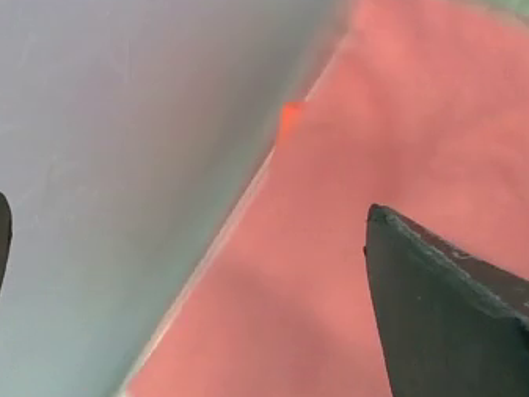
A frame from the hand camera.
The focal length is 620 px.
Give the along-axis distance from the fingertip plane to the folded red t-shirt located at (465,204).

Still 0.062 metres.

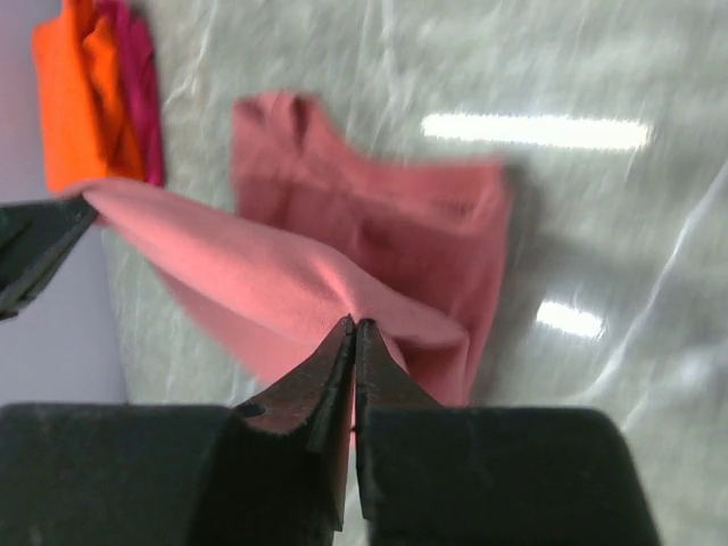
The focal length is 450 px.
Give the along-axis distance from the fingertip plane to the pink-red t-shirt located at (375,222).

Still 0.120 metres.

